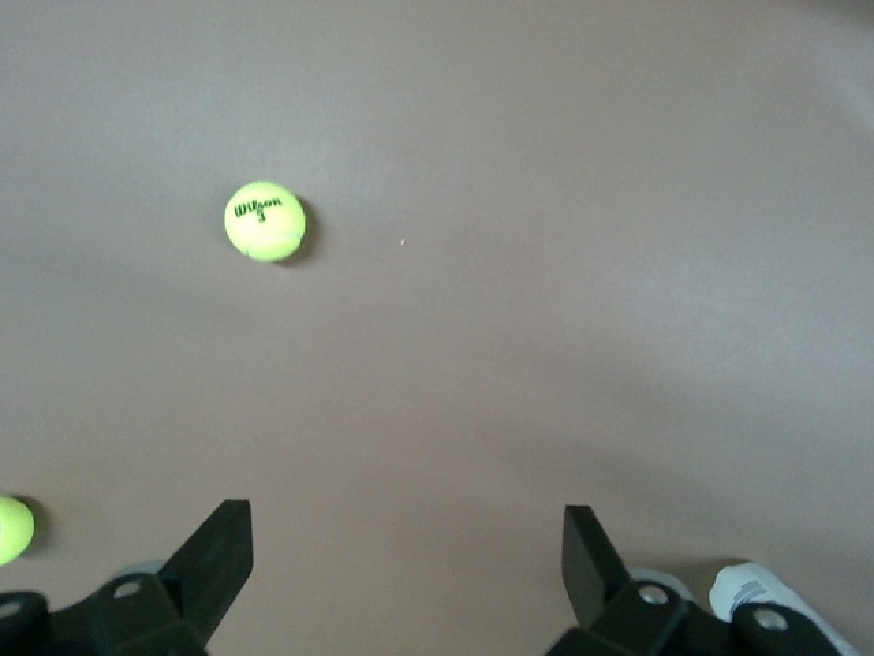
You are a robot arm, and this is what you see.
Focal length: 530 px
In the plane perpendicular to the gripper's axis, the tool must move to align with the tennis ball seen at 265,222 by 0.14 metres to the left and 0.13 metres up.
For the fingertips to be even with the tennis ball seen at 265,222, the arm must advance 0.30 metres.
